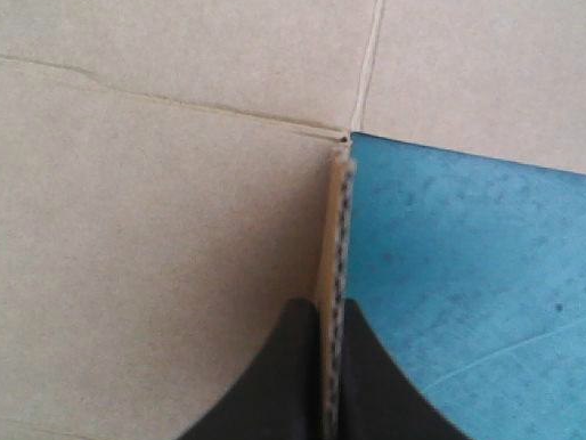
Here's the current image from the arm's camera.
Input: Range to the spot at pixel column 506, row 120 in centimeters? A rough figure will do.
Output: Its depth is about 16 cm.
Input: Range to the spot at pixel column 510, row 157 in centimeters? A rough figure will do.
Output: Its depth is about 16 cm.
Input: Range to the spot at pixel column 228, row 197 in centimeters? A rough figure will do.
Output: Its depth is about 17 cm.
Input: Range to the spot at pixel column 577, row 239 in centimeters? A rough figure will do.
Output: Its depth is about 16 cm.
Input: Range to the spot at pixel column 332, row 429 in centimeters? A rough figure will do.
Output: Its depth is about 9 cm.
